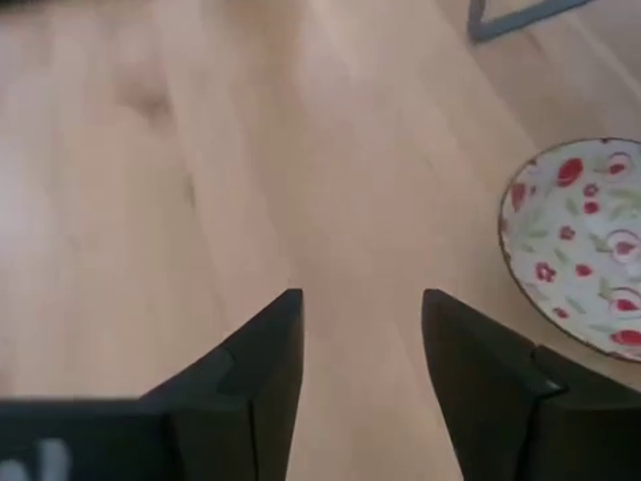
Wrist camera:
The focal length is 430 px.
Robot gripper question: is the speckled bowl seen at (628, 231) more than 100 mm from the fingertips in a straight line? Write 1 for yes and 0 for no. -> 1
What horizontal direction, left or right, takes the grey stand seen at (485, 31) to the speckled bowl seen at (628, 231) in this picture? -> Right
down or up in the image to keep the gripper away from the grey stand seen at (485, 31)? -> Down
